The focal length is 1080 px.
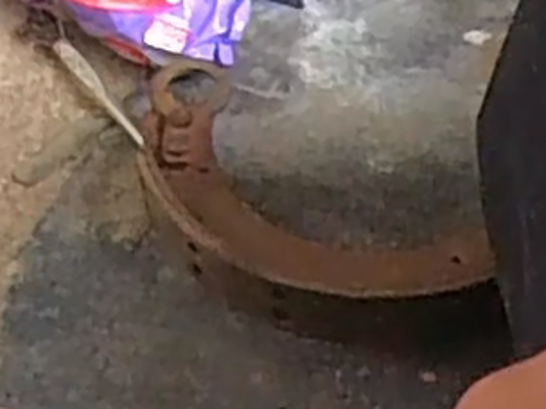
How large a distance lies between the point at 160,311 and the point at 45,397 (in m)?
0.068

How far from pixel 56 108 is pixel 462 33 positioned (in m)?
0.241

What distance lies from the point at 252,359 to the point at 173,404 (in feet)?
0.141

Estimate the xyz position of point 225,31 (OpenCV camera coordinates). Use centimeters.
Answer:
(-2.6, -9.6, 60.6)

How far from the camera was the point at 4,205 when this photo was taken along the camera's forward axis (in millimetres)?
577

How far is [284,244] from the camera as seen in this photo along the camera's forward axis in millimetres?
527

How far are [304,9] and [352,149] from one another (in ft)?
0.379

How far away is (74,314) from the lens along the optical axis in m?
0.534

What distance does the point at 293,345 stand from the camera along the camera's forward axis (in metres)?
0.516

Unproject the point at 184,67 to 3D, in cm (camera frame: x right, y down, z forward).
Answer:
(-4.9, -7.5, 60.4)

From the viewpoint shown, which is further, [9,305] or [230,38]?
[230,38]

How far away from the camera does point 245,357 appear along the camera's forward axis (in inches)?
20.16

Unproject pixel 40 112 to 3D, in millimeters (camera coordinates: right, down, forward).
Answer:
(-131, -52, 619)

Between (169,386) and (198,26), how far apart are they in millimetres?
212

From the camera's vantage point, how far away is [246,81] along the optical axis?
0.625m

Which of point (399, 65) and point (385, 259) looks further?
point (399, 65)

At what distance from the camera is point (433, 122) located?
0.603m

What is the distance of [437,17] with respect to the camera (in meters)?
0.659

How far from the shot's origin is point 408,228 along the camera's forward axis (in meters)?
0.555

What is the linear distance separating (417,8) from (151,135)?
0.635ft
